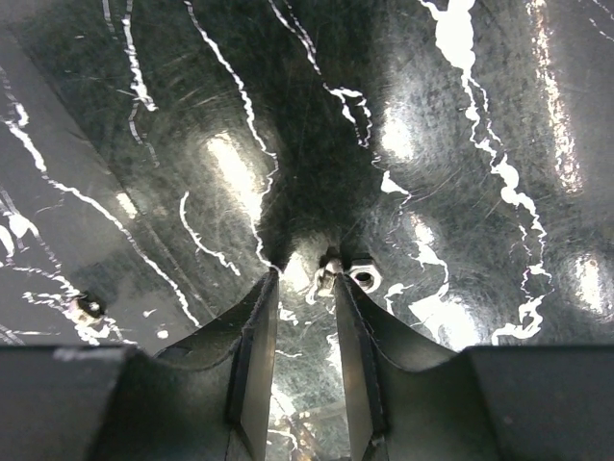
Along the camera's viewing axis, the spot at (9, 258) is 159 millimeters out.
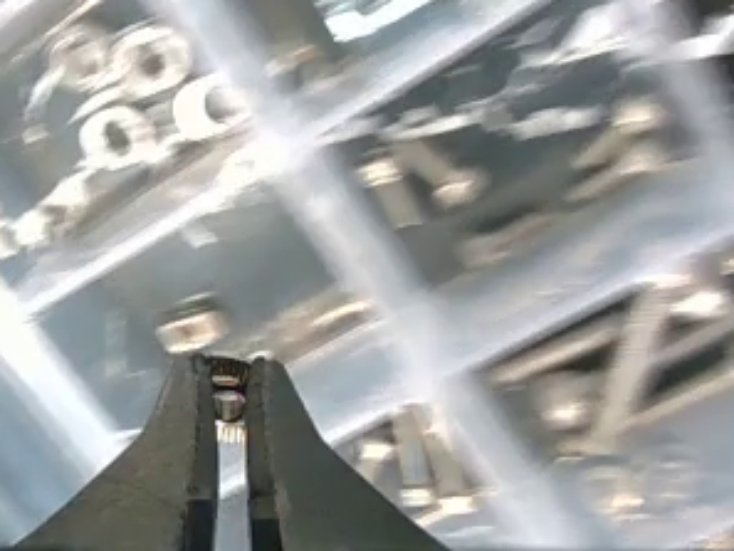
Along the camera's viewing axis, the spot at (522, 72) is 196 millimeters out.
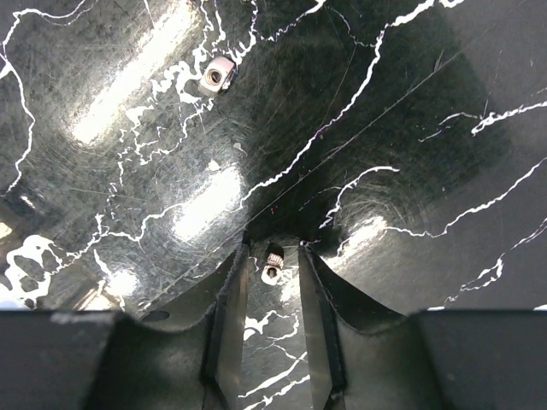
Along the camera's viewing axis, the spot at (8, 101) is 134 millimeters out.
